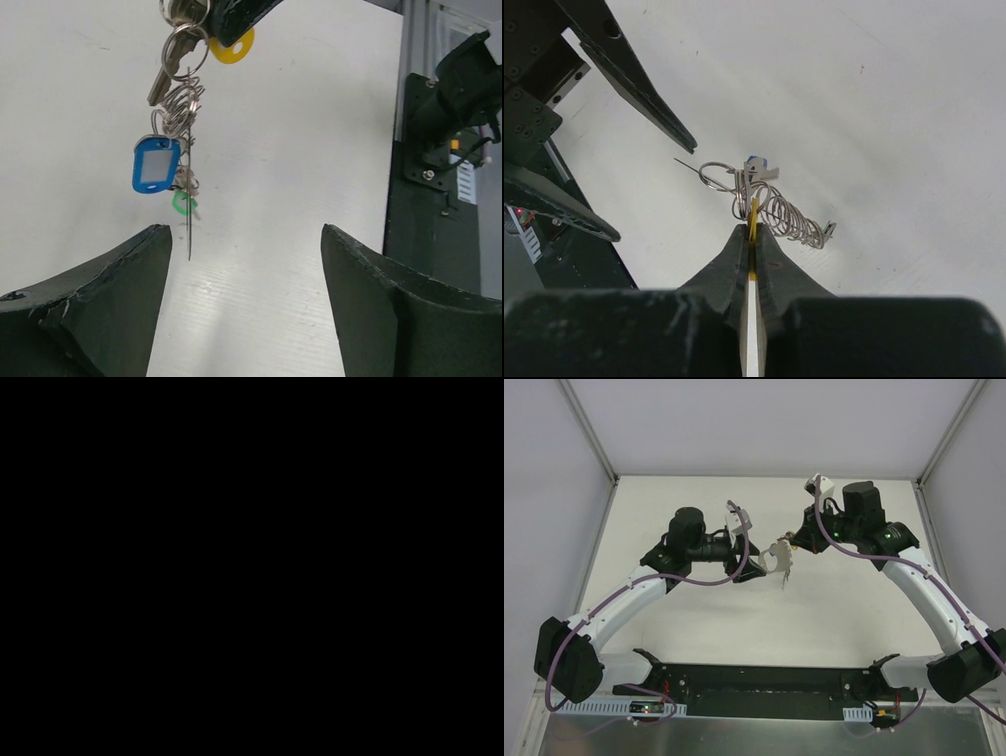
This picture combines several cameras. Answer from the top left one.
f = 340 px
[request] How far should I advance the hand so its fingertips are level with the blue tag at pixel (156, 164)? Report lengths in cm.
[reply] 4.1 cm
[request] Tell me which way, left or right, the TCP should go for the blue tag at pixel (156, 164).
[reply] Left
